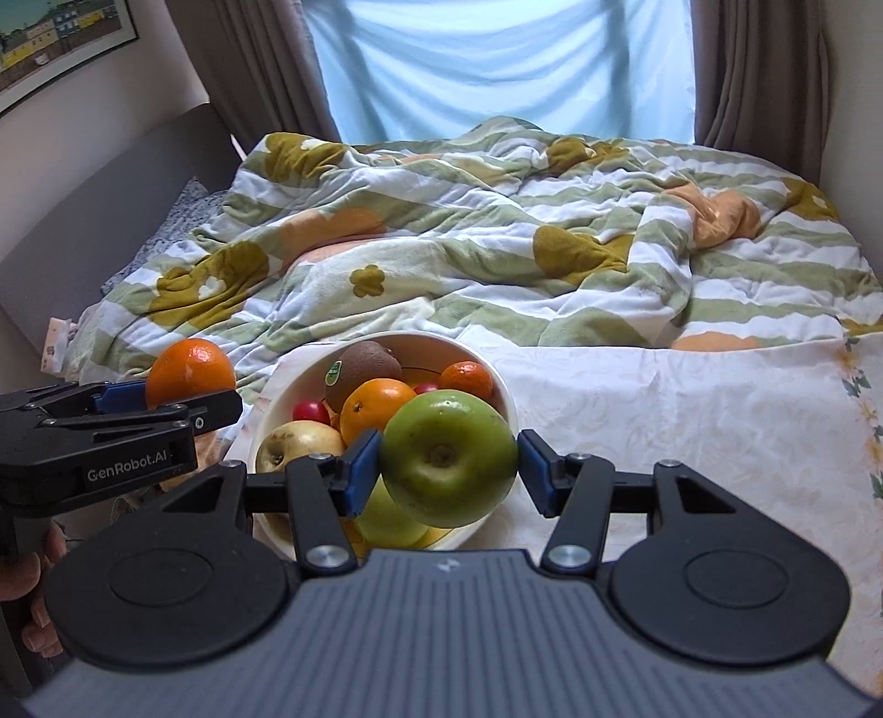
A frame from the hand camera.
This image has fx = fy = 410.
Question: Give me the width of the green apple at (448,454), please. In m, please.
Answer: Approximately 0.043 metres.

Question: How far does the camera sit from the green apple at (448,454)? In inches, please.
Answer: Approximately 4.7 inches.

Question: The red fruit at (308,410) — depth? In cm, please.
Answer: Approximately 29.5 centimetres.

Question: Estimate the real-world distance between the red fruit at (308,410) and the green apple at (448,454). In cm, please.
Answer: Approximately 20.4 centimetres.

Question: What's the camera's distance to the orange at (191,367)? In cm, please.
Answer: Approximately 18.0 centimetres.

